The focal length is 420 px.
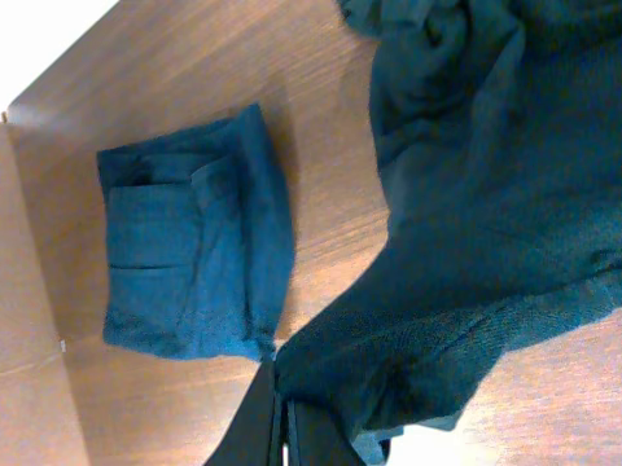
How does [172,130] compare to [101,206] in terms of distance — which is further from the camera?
[101,206]

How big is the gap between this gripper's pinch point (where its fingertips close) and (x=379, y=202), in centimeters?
32.4

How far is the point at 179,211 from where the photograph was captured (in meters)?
0.47

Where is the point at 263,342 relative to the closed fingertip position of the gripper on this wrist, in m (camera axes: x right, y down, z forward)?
(-0.043, 0.079, 0.337)

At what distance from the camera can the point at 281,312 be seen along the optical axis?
461 millimetres

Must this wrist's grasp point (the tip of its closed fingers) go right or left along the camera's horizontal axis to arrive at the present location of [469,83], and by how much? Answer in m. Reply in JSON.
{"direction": "right", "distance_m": 0.134}

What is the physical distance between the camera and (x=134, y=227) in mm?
484

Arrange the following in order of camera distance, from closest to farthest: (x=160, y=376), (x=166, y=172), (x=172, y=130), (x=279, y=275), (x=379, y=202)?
1. (x=379, y=202)
2. (x=279, y=275)
3. (x=166, y=172)
4. (x=172, y=130)
5. (x=160, y=376)

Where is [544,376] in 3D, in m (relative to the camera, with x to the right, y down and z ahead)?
(0.191, 0.117, 0.350)

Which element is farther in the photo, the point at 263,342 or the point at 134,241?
the point at 134,241

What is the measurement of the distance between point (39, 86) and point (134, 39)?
0.23 meters

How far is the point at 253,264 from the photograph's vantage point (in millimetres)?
425

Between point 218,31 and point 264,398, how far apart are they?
493 millimetres

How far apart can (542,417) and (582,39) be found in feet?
0.97

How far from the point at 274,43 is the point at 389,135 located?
17.6 cm

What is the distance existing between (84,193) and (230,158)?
0.30 metres

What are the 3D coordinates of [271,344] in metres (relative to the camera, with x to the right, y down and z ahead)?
(-0.042, 0.118, 0.442)

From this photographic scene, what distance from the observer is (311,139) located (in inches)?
17.08

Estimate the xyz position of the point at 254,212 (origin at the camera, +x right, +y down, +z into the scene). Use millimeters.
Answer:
(-58, -20, 428)

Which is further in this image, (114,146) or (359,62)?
(114,146)

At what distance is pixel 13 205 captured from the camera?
66.2cm

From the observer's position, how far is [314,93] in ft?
1.41

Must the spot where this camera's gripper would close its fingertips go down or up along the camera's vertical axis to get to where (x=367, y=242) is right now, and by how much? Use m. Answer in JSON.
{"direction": "up", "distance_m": 0.024}

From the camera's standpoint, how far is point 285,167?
44.9 centimetres

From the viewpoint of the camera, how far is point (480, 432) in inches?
14.78

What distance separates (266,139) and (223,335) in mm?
207

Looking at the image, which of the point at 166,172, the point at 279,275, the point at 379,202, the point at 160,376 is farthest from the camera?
the point at 160,376
